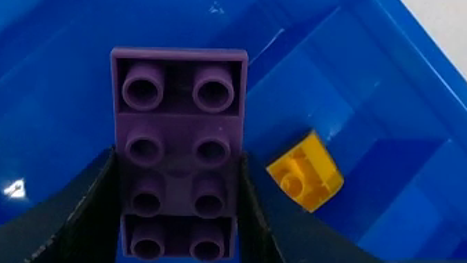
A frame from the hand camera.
If you stood facing the lens, would the purple lego at pixel (x=180, y=98) be on your right compared to the yellow lego at pixel (x=306, y=173)?
Answer:
yes
If you counted objects on each side of the photo's vertical midline, which side's count, left or right, would leave out the yellow lego at pixel (x=306, y=173)?
Answer:
left
Treated as a south-up map, would the purple lego at pixel (x=180, y=98) lie to the north of the yellow lego at pixel (x=306, y=173)?
Answer:
no
